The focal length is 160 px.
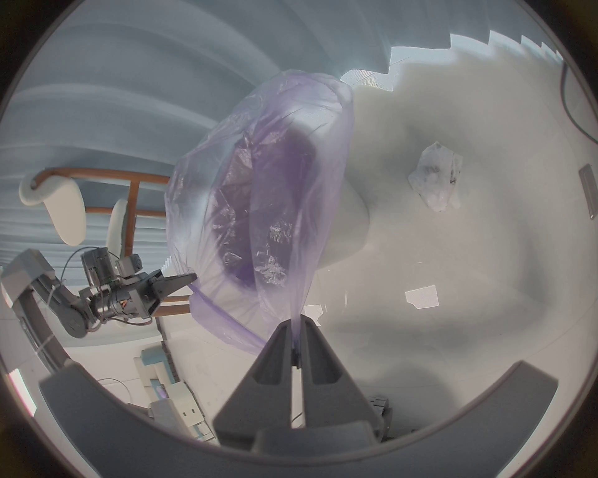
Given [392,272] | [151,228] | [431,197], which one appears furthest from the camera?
[151,228]

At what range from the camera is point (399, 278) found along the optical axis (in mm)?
315

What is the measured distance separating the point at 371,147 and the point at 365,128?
0.065 metres

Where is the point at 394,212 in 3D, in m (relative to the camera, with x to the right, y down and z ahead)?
(0.212, -0.060, 0.318)

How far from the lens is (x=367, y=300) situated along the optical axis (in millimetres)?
358

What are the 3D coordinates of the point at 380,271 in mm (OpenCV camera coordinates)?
(190, 72, 342)

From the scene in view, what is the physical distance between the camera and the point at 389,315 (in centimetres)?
32.4

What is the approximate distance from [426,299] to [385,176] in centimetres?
28.9

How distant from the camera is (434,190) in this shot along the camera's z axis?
22.5 centimetres

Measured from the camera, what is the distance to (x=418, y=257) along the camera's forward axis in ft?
0.945

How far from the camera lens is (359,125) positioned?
0.364 m

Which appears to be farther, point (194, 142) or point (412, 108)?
point (194, 142)

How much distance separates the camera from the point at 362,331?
35.4 cm

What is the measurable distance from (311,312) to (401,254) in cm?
28.7

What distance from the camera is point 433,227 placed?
0.269 meters

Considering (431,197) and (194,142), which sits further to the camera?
(194,142)

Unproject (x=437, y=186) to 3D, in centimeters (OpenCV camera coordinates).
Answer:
(23.8, -9.2, 21.4)

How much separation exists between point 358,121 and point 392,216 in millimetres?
280

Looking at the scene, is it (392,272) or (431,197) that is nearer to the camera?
(431,197)

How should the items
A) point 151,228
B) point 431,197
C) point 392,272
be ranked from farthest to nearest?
1. point 151,228
2. point 392,272
3. point 431,197

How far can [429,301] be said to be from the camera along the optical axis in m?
0.274

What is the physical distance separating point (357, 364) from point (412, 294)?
9.20 inches

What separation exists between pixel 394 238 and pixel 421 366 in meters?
0.317
